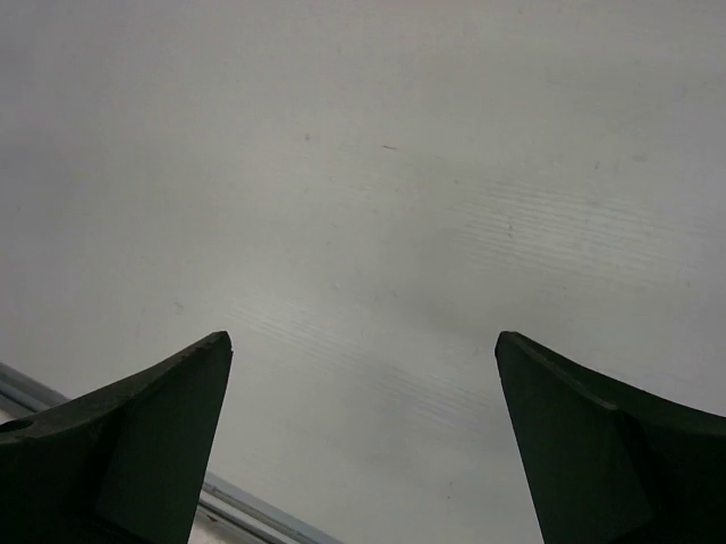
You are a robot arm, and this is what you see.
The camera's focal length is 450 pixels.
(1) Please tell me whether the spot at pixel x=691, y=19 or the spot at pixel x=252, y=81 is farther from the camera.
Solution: The spot at pixel x=252, y=81, I'd say.
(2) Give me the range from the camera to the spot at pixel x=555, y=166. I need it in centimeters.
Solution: I'd say 26.4 cm.
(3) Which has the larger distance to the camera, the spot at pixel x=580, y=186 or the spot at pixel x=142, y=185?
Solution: The spot at pixel x=142, y=185, it's more distant.
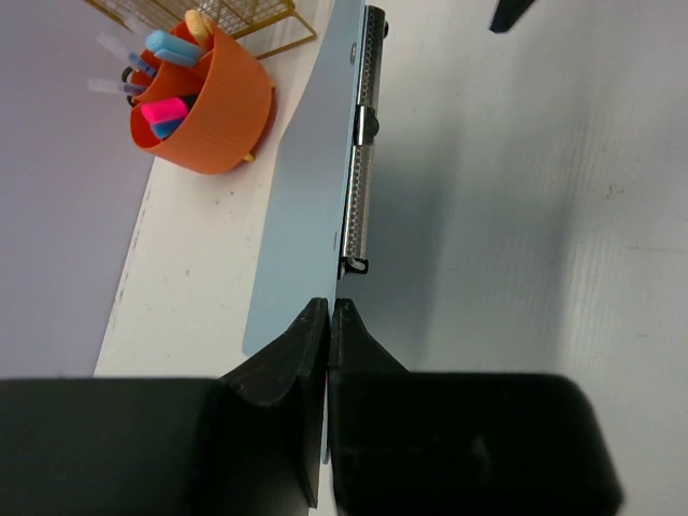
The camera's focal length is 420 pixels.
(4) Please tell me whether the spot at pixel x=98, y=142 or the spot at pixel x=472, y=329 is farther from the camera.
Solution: The spot at pixel x=98, y=142, I'd say.
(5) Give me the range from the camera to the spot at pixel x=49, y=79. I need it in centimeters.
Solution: I'd say 50.9 cm.
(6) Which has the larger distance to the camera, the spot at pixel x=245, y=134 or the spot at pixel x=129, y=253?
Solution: The spot at pixel x=129, y=253, it's more distant.
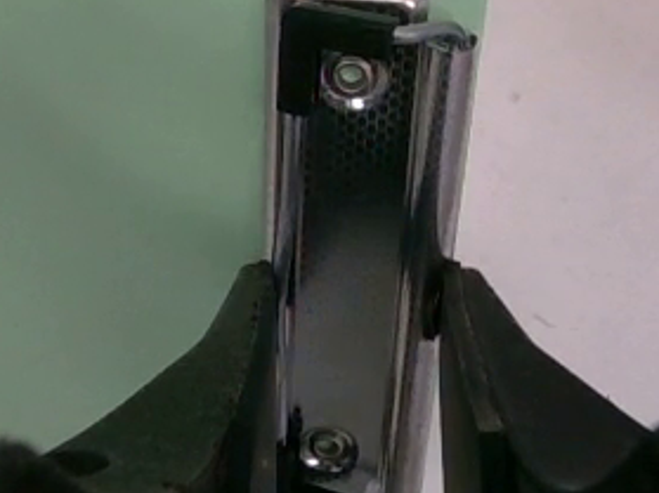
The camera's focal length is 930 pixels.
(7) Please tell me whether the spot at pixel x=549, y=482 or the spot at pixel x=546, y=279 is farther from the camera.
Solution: The spot at pixel x=546, y=279, I'd say.
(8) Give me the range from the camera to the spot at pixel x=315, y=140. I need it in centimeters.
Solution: I'd say 13.4 cm.
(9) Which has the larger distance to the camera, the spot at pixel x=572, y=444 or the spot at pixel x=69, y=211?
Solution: The spot at pixel x=69, y=211, it's more distant.
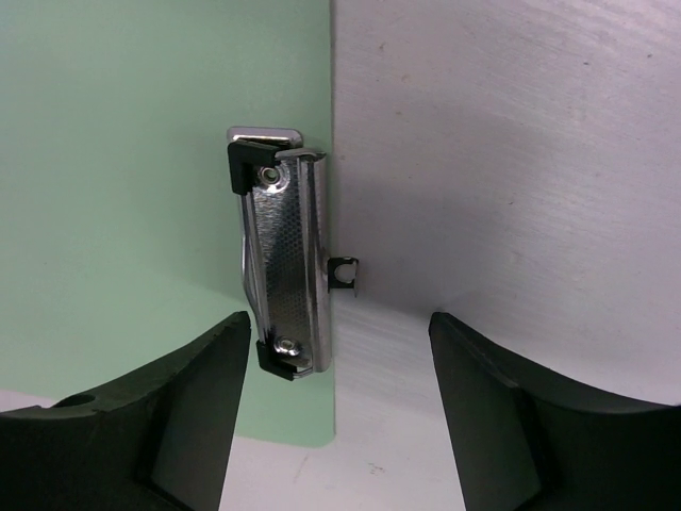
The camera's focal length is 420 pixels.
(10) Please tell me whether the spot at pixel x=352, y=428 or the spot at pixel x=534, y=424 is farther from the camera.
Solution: The spot at pixel x=352, y=428, I'd say.
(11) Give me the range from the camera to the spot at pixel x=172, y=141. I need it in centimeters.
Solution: I'd say 12.7 cm.
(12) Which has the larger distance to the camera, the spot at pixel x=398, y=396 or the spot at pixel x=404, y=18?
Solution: The spot at pixel x=398, y=396, it's more distant.
